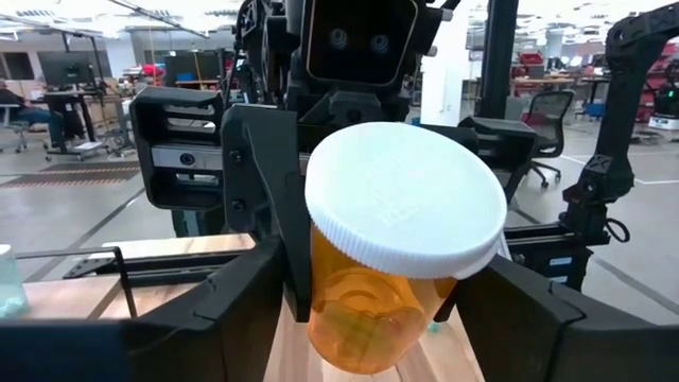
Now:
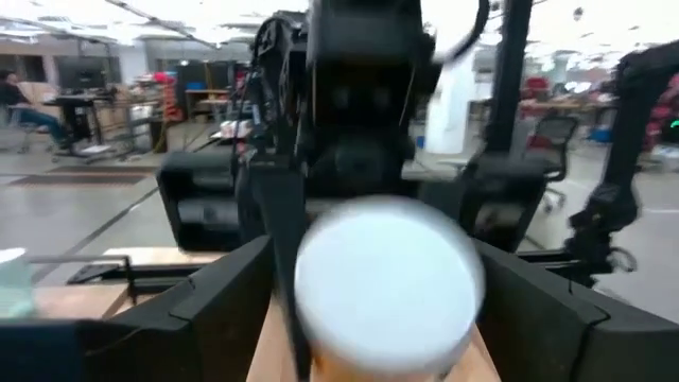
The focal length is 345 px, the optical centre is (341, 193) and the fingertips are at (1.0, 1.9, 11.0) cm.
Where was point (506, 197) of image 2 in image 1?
[497, 163]
